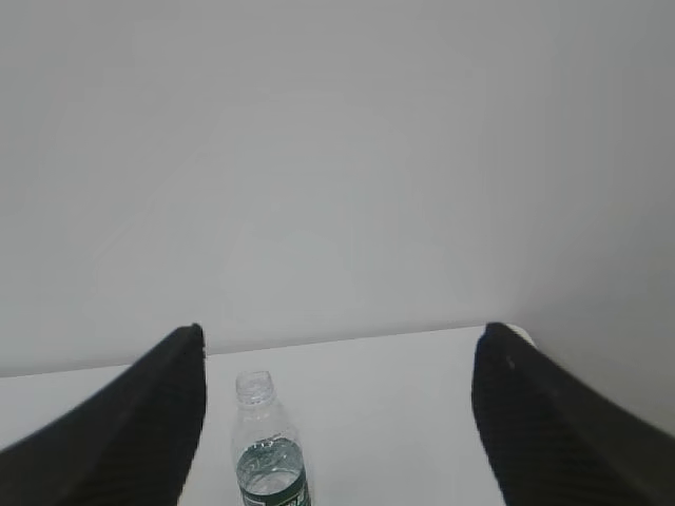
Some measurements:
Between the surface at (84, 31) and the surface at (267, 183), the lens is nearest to the surface at (84, 31).
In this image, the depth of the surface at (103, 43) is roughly 544 millimetres.
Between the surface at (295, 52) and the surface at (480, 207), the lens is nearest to the surface at (295, 52).
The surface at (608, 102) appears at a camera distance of 624 millimetres.
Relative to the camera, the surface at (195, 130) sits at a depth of 598 millimetres.
